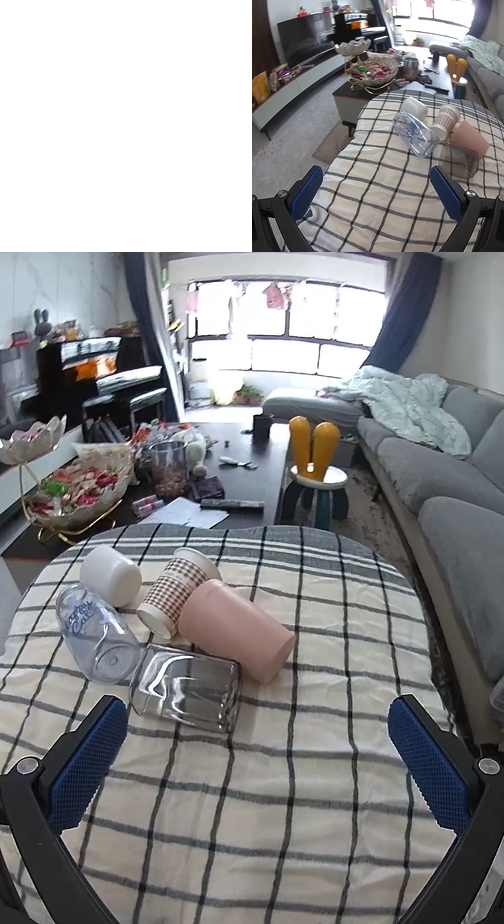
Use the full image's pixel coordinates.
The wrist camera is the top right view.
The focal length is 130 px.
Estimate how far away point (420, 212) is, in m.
0.218
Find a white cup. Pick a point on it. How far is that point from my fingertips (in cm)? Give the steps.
Where the fingertips would meet: at (376, 163), depth ≈ 13.1 cm
White cup: at (415, 108), depth ≈ 35.5 cm
Ahead = object depth - fingertip depth = 35.5 - 13.1 = 22.4 cm
Right of the fingertips ≈ 11.0 cm
Down from the fingertips ≈ -9.5 cm
Straight-line distance = sqrt(ahead^2 + right^2 + down^2) = sqrt(22.4^2 + 11.0^2 + (-9.5)^2) = 26.7 cm
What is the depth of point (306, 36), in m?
1.385
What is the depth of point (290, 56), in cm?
121.8
